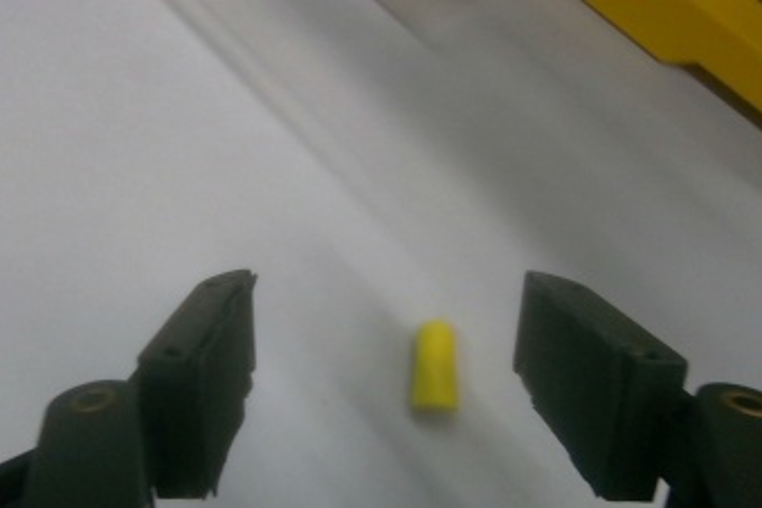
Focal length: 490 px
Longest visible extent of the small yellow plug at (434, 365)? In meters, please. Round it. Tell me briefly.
Approximately 0.03 meters.
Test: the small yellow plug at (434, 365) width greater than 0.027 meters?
no
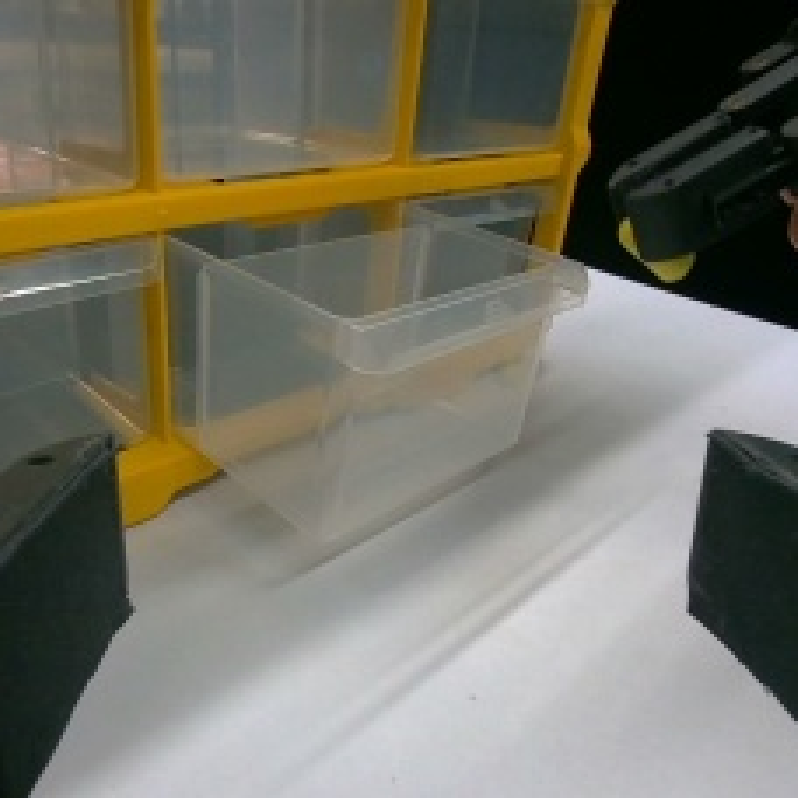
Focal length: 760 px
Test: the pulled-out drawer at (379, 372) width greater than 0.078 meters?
yes
